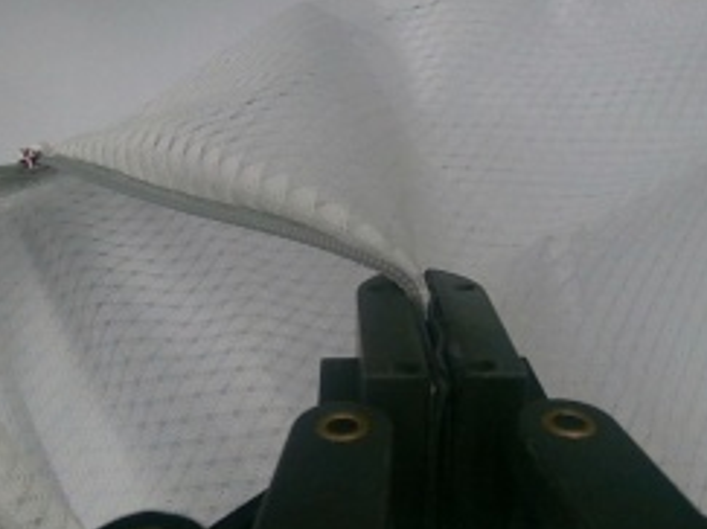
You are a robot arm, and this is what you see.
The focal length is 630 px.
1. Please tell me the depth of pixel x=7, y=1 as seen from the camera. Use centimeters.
26.7 cm
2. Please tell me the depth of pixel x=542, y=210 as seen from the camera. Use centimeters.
21.3 cm
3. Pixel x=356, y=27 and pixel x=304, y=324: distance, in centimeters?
13.6 cm
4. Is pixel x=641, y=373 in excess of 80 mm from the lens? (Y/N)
Y
